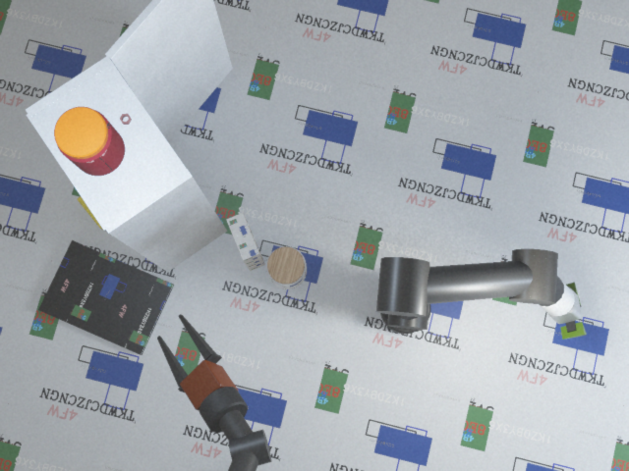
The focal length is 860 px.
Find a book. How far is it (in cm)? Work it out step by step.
Position in the image: (106, 297)
Edge pixels: (55, 275), (157, 319)
Size in pixels = √((157 - 55)² + (319 - 275)²) = 111 px
Real size ≈ 24.8 cm
Depth = focal length × real size / size in pixels = 860 × 24.8 / 111 = 192.1 cm
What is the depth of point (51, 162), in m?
1.951
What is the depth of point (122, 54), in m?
1.441
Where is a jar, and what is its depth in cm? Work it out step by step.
Position in the image: (89, 140)
Edge pixels: (70, 160), (108, 122)
Size in pixels = √((108 - 70)² + (160 - 122)²) = 54 px
Real size ≈ 8.1 cm
Depth = focal length × real size / size in pixels = 860 × 8.1 / 54 = 129.0 cm
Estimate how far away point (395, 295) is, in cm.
140.5
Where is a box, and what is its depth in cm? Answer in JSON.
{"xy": [245, 241], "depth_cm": 173.4}
